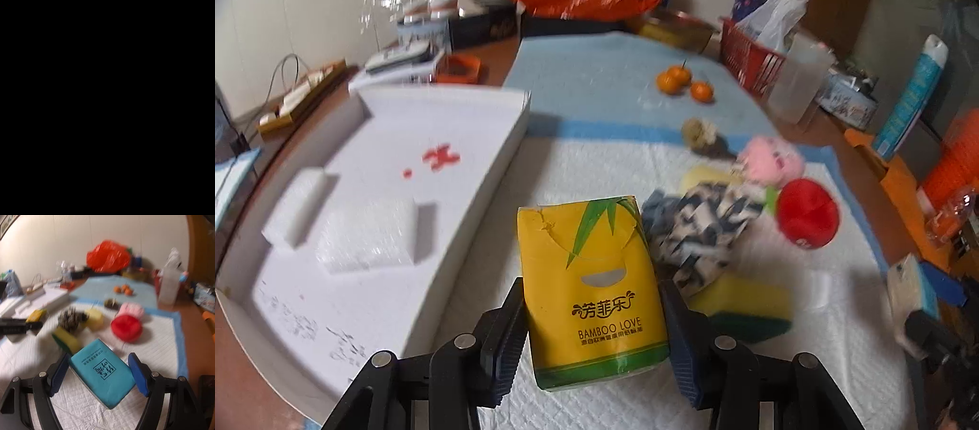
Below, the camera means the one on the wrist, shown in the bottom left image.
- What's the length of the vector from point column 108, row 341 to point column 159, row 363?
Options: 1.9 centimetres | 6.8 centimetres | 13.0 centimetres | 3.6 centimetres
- 13.0 centimetres
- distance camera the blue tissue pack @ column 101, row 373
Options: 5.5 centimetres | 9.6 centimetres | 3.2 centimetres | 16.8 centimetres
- 9.6 centimetres
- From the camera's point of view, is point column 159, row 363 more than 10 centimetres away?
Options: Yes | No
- Yes
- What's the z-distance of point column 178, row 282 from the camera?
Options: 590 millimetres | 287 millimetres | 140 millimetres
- 287 millimetres
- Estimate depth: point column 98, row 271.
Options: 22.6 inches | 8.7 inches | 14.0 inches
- 22.6 inches
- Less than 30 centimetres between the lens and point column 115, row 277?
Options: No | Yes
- No
